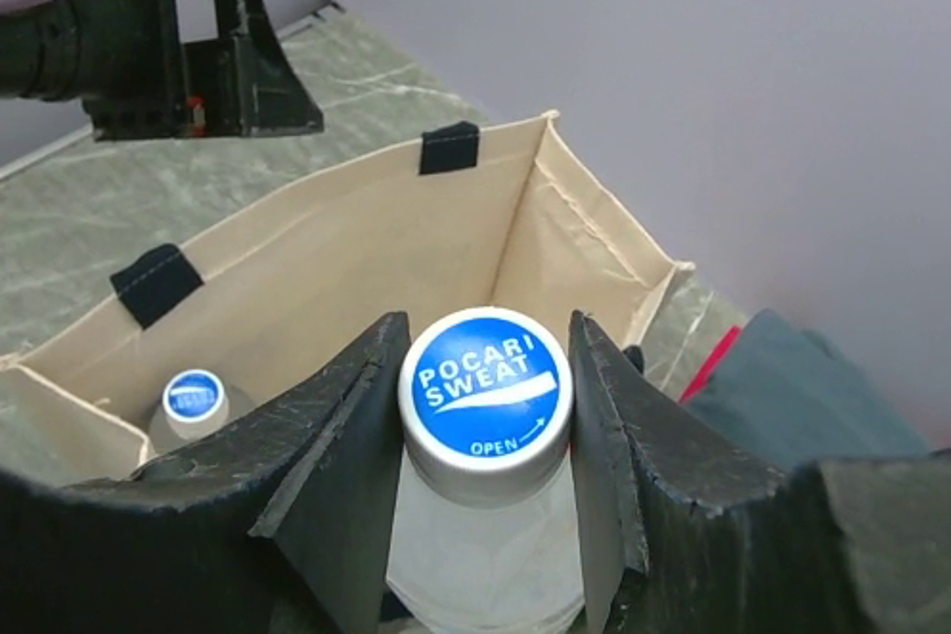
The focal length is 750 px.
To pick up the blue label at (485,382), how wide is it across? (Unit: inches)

approx. 1.0in

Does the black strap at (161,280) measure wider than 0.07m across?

no

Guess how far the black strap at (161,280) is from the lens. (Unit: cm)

approx. 37.2cm

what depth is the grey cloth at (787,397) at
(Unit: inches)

approx. 24.8in

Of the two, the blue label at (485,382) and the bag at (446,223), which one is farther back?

the bag

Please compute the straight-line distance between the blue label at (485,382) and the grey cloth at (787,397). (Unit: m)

approx. 0.569m

